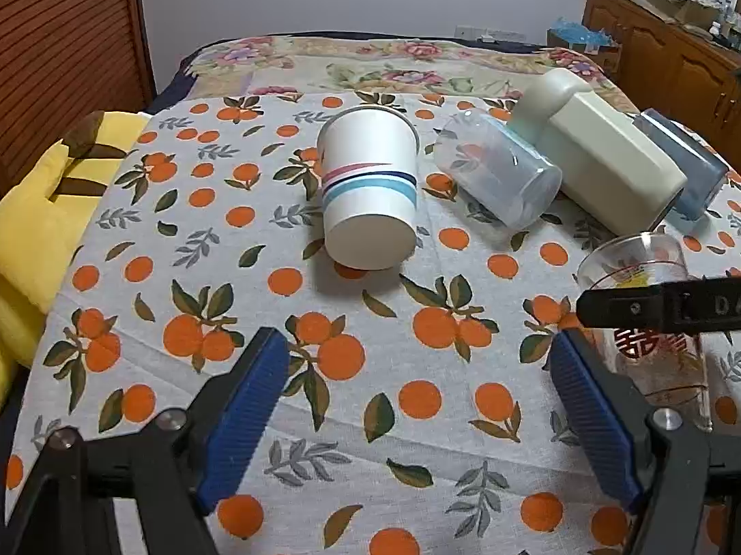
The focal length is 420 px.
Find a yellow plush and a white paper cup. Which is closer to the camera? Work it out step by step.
Yellow plush: pixel (63, 193), depth ≈ 38.6 cm
White paper cup: pixel (366, 146), depth ≈ 24.1 cm
Comparison: 24.1 < 38.6
Closer to the camera: white paper cup
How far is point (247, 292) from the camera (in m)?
0.224
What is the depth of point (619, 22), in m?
1.842
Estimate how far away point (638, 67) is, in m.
1.752
